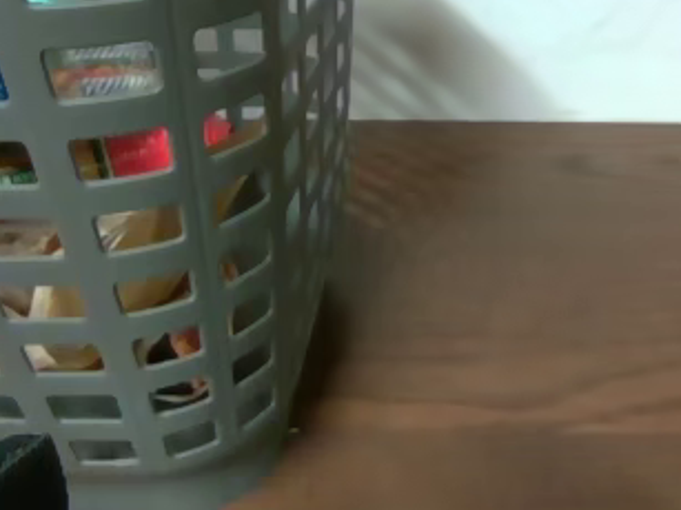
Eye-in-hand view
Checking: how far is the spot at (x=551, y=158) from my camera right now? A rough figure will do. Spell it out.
Fifty-four centimetres.
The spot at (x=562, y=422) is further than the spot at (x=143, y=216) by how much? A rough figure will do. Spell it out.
Eleven centimetres.
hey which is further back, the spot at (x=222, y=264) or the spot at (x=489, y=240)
The spot at (x=489, y=240).
